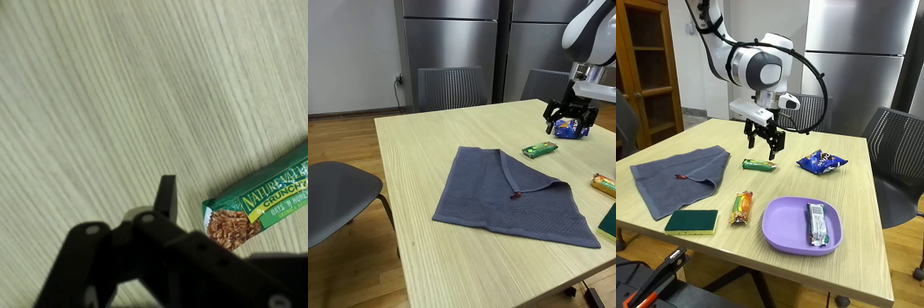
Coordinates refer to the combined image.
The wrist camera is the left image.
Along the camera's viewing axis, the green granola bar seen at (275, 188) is 9 inches out.
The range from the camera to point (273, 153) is 9 inches.
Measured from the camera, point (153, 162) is 9 inches away.
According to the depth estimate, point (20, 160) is 9 inches from the camera.
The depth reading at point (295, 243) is 10 inches.
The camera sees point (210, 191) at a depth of 10 inches.
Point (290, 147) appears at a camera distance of 9 inches.
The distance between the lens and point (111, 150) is 9 inches.
